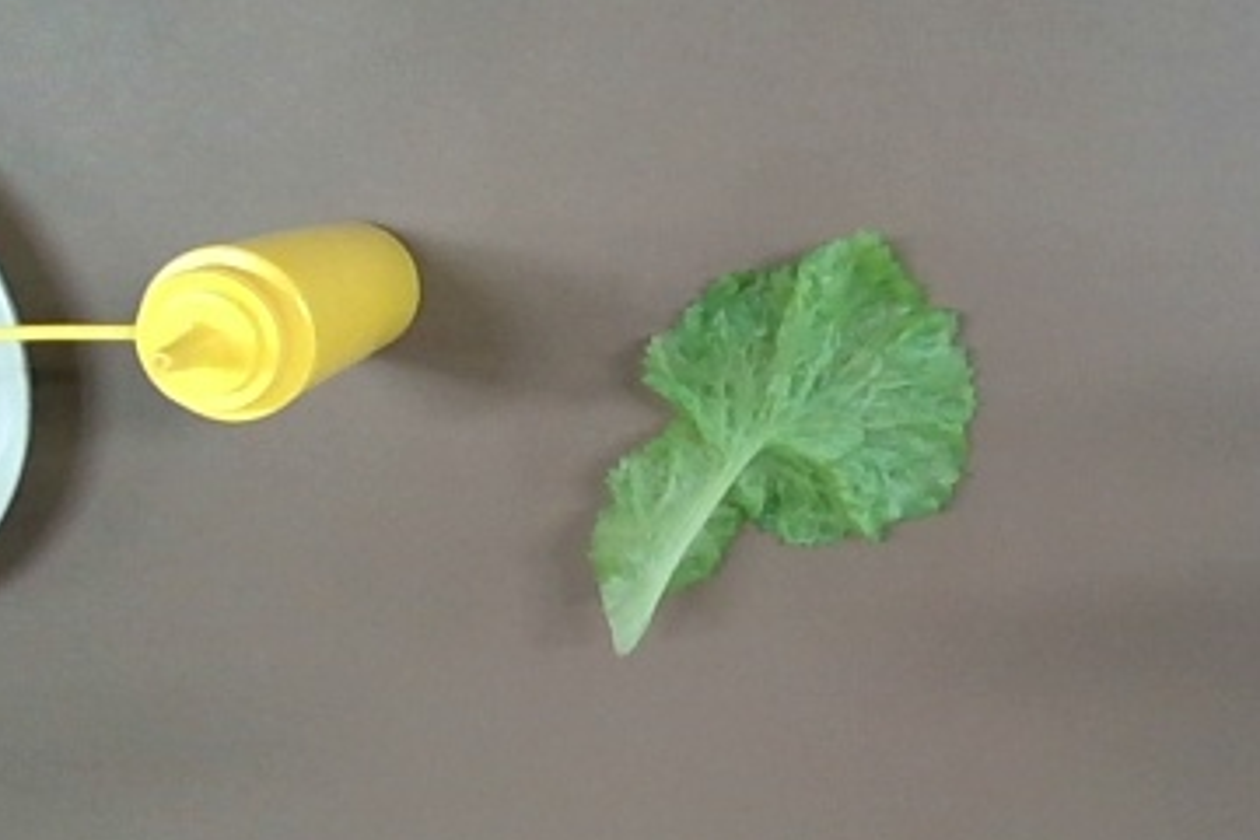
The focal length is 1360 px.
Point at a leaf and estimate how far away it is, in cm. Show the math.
Position in the image: (813, 376)
Endpoints: (612, 494), (958, 335)
Apparent size = sqrt((958 - 612)^2 + (494 - 335)^2) = 381 px
Actual size ≈ 14.1 cm
Depth = focal length * actual size / apparent size = 1360 * 14.1 / 381 = 50.3 cm
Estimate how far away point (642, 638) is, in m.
0.538
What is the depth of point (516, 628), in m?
0.536
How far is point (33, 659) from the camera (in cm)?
53.7
